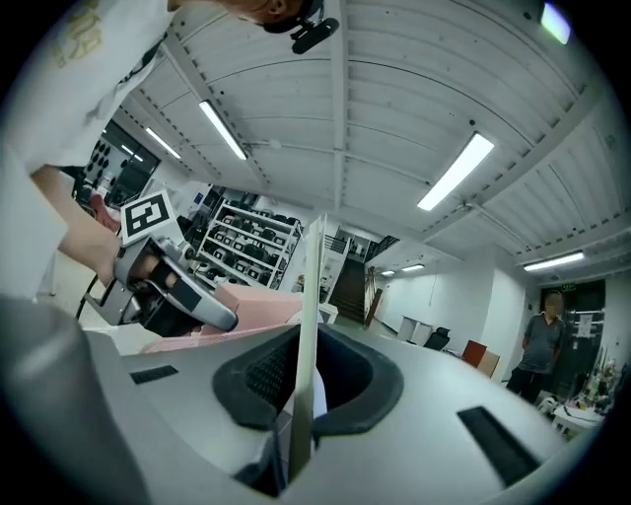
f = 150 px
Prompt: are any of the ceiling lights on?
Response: yes, several are on

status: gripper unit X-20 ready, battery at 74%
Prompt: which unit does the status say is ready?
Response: the status says gripper unit X-20 is ready.

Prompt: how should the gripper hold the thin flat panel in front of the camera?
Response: gently, without bending it

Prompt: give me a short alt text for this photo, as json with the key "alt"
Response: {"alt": "fisheye view from a gripper in a white workshop with shelves and bright ceiling lights"}

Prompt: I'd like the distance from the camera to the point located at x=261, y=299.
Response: around 0.22 m

